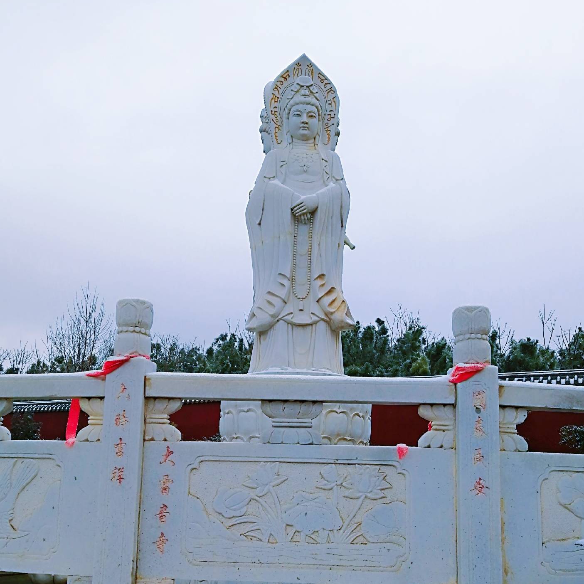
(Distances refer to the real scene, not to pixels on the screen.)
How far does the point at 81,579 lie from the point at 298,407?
132cm

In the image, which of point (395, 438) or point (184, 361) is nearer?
point (395, 438)

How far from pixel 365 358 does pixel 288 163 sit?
8313 mm

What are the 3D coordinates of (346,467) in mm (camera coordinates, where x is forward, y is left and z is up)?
(3300, -264, -858)

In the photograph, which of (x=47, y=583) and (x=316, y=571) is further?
(x=47, y=583)

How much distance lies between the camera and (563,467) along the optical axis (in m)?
3.37

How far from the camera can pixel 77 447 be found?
3.38m

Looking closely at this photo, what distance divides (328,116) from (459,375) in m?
3.15

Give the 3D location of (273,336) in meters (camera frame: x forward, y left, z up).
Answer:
(5.22, 0.14, -0.34)

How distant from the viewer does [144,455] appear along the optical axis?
3.35 metres

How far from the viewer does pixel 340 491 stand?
10.7ft

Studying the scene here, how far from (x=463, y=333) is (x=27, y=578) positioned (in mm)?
5609

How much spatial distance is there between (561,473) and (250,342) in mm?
12801

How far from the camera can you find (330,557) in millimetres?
3200

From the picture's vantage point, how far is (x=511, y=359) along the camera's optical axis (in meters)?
13.0

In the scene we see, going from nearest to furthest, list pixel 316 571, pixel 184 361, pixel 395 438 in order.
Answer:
pixel 316 571
pixel 395 438
pixel 184 361

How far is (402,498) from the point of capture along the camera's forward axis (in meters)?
3.27

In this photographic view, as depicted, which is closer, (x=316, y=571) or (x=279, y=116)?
(x=316, y=571)

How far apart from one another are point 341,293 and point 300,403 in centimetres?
203

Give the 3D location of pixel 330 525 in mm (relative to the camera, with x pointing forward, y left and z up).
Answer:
(3227, -185, -1116)

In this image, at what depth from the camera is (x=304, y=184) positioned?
5.46 meters

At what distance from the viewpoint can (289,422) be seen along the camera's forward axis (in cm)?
340

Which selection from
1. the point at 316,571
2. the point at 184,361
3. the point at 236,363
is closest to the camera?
the point at 316,571
